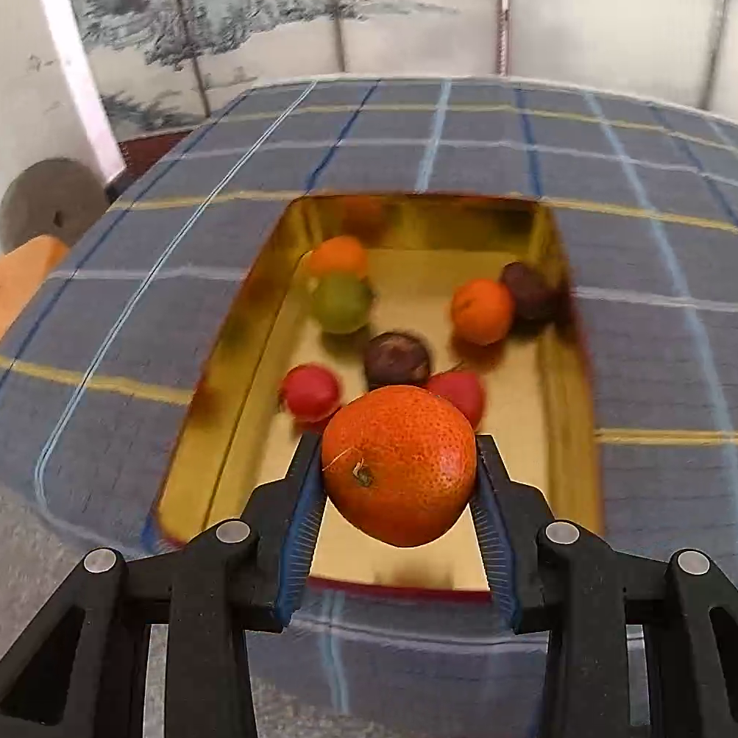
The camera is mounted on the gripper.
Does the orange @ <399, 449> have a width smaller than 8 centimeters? Yes.
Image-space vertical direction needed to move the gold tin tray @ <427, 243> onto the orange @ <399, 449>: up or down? down
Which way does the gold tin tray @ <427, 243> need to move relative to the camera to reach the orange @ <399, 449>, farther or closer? closer
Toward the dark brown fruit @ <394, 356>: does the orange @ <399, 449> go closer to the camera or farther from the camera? farther
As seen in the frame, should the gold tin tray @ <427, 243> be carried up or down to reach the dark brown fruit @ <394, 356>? down
